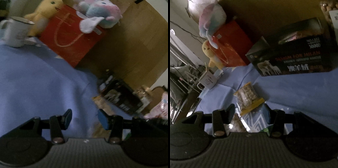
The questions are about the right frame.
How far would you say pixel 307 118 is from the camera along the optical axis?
0.228ft

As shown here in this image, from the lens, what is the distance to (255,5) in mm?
261

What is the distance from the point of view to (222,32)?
0.316 meters

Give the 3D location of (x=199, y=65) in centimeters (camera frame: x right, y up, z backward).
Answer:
(-46.0, 15.9, -71.1)

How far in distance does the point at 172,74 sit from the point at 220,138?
917 mm

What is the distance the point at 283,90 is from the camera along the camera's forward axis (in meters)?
0.196

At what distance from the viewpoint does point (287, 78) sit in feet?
0.701

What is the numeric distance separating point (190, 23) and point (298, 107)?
85.2 centimetres

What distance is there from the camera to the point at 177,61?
1.426 m

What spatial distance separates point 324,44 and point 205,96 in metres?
0.545

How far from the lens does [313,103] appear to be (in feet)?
0.446

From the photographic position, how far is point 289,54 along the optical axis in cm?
17.4

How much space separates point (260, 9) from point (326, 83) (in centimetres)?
31.4

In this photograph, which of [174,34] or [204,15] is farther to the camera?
[174,34]

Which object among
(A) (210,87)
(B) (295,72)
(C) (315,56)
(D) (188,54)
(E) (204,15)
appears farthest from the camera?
(D) (188,54)

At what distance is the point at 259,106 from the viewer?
0.208 metres

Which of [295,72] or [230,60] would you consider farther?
[230,60]

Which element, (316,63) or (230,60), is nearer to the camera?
(316,63)

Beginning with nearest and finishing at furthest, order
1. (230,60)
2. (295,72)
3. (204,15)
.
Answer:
1. (295,72)
2. (204,15)
3. (230,60)

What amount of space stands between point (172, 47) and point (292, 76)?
119.2 centimetres

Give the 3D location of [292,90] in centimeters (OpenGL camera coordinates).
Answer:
(7.7, -1.4, -18.2)

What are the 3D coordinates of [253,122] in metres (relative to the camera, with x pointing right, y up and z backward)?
(0.000, -0.079, -0.190)

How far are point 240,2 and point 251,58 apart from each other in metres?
0.251
